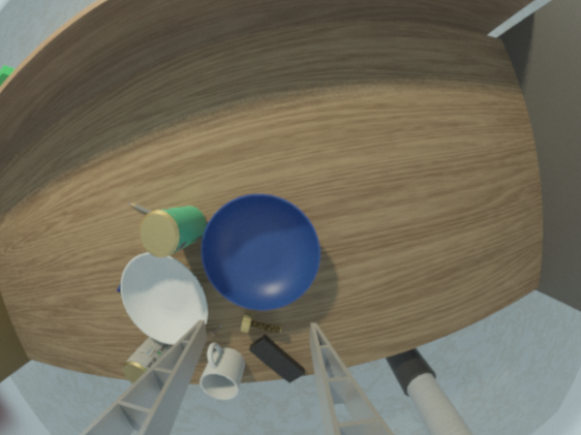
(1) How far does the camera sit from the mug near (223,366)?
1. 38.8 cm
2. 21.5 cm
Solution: 1
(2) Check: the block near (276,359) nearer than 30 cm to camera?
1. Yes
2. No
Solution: 2
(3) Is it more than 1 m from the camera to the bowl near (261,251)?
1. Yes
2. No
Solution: 2
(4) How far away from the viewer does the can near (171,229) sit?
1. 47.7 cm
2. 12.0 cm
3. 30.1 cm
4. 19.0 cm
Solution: 3
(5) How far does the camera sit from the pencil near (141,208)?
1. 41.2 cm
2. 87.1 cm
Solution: 1
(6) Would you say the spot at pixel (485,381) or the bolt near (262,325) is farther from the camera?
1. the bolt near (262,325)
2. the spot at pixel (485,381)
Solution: 2
